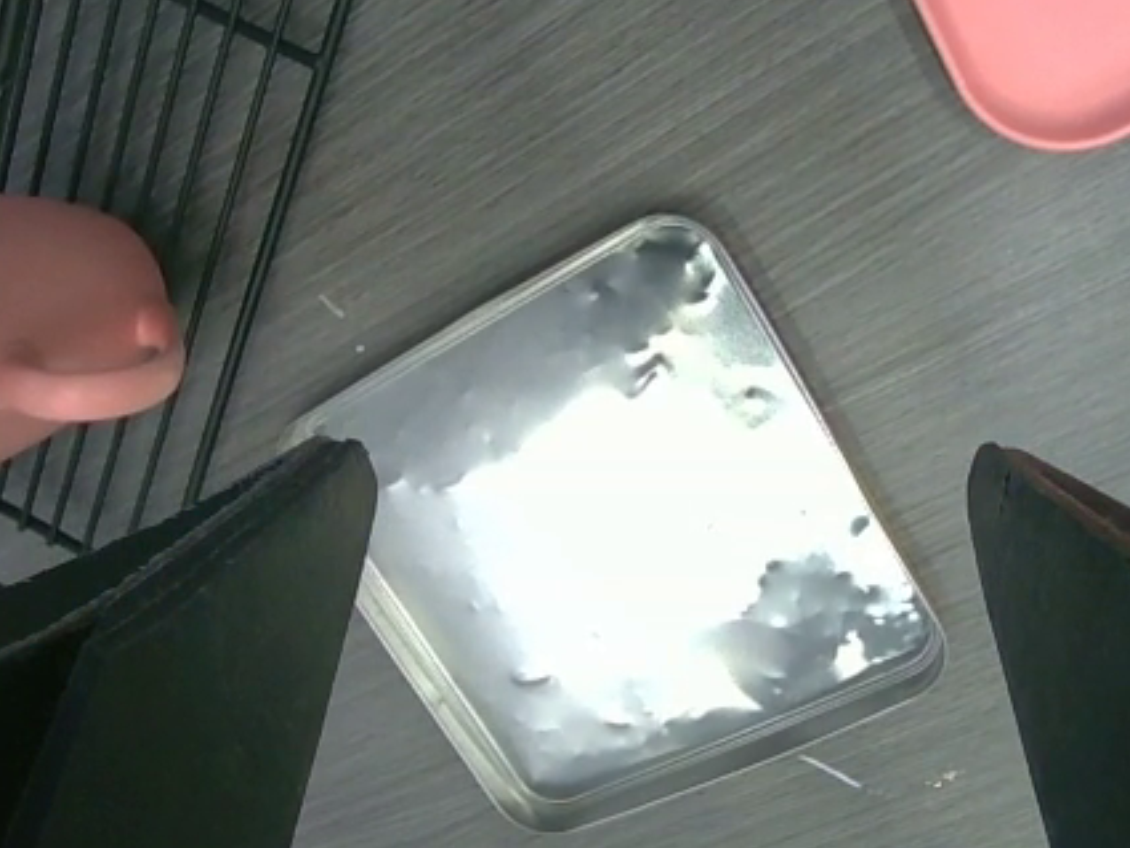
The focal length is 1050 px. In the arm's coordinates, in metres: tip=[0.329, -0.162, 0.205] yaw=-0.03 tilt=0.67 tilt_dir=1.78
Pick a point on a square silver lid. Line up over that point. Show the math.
Square silver lid: pixel (636, 591)
Spot straight below the gripper: (785, 254)
Offset right in the image ≈ -0.050 m
Offset up in the image ≈ -0.123 m
Image right, in the arm's axes = (cos(yaw), sin(yaw)) = (cos(-0.03), sin(-0.03)) = (1.000, -0.030)
Image up, in the arm's axes = (-sin(yaw), cos(yaw)) = (0.030, 1.000)
Move = offset right × image right + offset up × image up = -0.050 × (1.000, -0.030) + (-0.123) × (0.030, 1.000) = (-0.054, -0.121) m
New position = tip + move = (0.329, -0.162) + (-0.054, -0.121) = (0.275, -0.283) m
Length of the move = √((-0.054)² + (-0.121)²) = 0.133 m
Lined up already (within 0.02 m)? 0.133 ≥ 0.02, so no
